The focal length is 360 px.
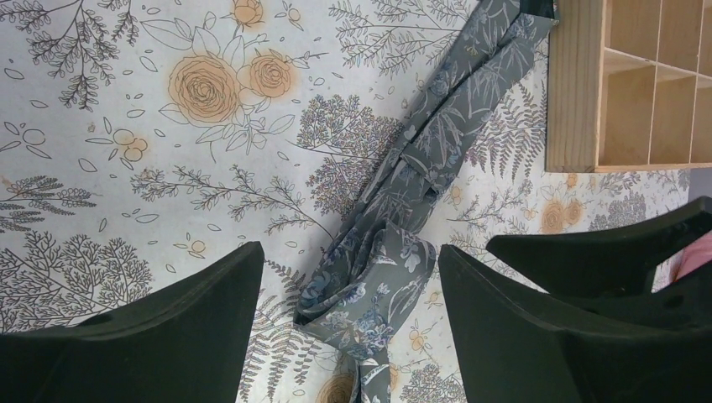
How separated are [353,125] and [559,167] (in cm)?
23.6

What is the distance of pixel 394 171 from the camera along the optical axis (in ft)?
0.89

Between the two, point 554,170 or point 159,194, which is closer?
point 159,194

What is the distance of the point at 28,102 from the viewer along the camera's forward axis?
0.562 ft

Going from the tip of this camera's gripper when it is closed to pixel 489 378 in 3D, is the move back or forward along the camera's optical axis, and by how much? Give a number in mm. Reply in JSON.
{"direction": "back", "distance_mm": 53}

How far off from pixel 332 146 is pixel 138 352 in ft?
0.67

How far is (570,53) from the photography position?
349 millimetres

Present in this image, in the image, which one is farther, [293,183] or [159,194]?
[293,183]

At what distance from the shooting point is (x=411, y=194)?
0.903ft

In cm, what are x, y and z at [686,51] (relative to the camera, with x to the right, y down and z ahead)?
(40.6, -19.0, 44.2)

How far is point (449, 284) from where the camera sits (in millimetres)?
135

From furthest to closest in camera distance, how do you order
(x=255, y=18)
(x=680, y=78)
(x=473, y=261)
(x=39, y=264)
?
(x=680, y=78) → (x=255, y=18) → (x=39, y=264) → (x=473, y=261)

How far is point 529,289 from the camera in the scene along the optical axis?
0.10 metres

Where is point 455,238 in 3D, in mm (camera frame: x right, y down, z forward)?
(87, 30, 323)

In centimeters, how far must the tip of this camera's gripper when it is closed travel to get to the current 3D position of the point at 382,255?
7.4

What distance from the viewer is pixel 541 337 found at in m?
0.07

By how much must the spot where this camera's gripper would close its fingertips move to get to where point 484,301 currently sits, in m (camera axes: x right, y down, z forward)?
(0.037, 0.008, -0.050)

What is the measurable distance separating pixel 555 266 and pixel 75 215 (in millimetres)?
282

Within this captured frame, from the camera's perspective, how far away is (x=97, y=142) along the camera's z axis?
18.6cm

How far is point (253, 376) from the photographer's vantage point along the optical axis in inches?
9.44

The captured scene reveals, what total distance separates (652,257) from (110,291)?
0.30m

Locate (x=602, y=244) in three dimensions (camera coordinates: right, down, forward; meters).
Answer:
(0.144, 0.023, 0.210)

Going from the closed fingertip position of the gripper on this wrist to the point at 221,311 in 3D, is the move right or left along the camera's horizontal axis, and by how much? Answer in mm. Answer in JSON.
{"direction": "left", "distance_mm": 37}

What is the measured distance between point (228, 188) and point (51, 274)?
3.83 inches

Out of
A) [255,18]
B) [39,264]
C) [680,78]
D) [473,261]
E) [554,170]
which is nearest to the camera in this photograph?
[473,261]

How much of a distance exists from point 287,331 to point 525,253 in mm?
172

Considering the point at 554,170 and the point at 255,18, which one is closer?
the point at 255,18
